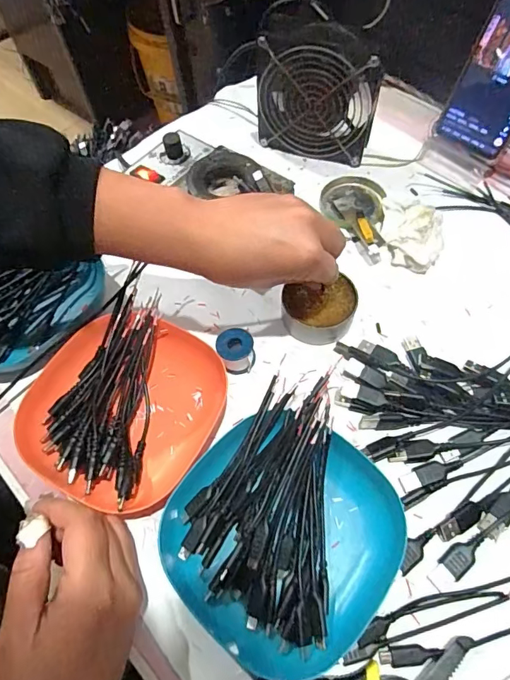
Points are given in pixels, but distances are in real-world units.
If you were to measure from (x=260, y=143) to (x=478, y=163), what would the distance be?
23.5cm

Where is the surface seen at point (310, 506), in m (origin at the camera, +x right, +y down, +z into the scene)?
(0.038, 0.112, 0.298)

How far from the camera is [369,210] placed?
0.451 m

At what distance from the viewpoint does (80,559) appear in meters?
0.241

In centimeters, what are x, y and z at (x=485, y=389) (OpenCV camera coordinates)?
(17.8, 3.8, 33.9)

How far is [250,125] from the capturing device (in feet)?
1.703

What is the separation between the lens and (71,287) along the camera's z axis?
0.403m

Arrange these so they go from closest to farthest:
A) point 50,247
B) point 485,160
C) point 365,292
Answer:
point 50,247 < point 365,292 < point 485,160

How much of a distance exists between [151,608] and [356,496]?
152 mm

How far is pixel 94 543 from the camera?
0.248 meters

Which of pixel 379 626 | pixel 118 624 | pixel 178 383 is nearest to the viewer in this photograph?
pixel 118 624

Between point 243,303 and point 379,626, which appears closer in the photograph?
point 379,626

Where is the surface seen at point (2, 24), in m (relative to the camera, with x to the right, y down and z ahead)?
(-0.775, -0.971, 1.377)

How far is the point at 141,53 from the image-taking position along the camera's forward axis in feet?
3.537

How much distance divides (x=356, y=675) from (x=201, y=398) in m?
0.205

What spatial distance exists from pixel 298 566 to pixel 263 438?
0.084 meters

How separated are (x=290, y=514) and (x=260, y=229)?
19.1 centimetres

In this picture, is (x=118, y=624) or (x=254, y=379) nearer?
(x=118, y=624)

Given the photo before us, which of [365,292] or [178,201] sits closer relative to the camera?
[178,201]

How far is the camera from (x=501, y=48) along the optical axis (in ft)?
1.351

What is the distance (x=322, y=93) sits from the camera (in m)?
0.431

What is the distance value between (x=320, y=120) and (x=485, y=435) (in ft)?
1.119

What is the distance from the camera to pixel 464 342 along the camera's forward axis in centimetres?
37.1
